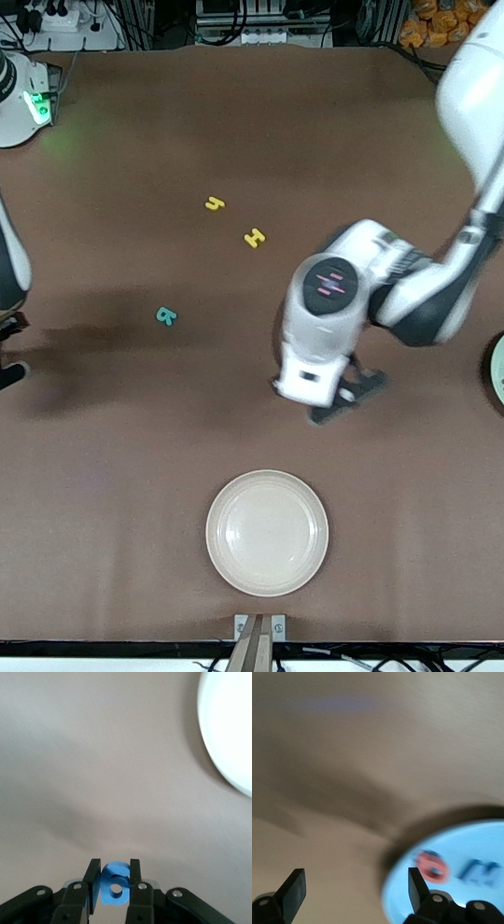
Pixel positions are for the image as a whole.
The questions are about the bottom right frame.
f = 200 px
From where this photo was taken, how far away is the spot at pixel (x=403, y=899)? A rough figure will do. 24 cm
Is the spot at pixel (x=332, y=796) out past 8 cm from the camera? yes
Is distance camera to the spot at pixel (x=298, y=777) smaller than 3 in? no
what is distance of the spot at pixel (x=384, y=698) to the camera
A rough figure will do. 15 cm
